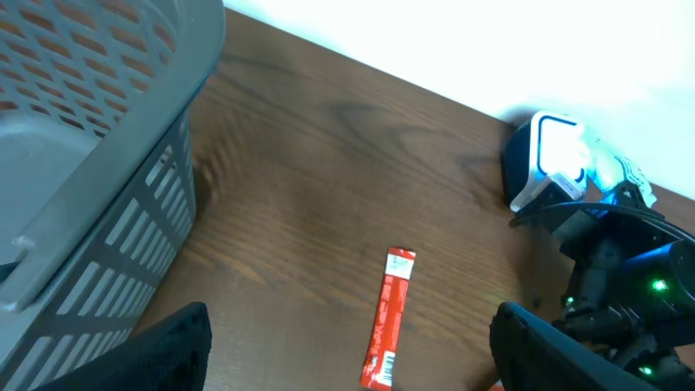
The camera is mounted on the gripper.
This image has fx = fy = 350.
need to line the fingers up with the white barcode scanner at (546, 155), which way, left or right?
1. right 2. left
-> 1
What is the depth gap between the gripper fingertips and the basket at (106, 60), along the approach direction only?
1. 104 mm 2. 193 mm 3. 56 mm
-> 2
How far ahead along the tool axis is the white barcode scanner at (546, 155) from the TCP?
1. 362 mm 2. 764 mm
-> 1
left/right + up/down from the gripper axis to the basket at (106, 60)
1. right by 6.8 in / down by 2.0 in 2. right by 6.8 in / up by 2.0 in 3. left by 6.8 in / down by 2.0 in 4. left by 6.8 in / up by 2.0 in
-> 4
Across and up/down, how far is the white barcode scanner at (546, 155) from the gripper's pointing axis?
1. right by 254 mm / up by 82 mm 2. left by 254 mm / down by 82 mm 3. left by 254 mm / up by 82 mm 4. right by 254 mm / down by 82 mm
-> 4
